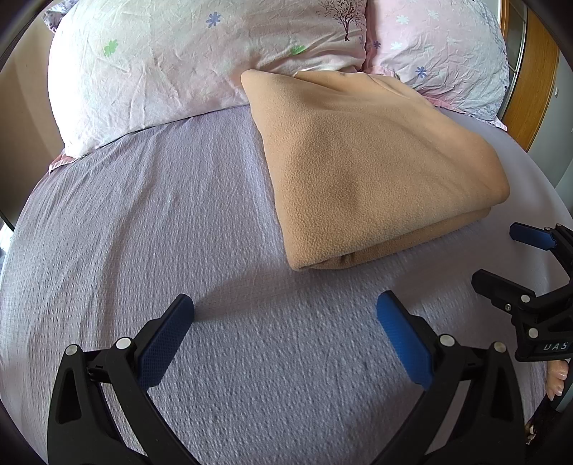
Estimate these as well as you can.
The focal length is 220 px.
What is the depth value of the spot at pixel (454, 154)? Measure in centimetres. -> The depth is 13.6 cm.
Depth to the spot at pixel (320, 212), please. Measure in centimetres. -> 10.6 cm, roughly.
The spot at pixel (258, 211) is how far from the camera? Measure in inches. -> It's roughly 5.8 in from the lens.
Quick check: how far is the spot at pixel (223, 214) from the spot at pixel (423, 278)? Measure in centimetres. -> Straight line: 13.8 cm.
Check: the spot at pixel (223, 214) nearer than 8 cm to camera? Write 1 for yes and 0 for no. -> 0
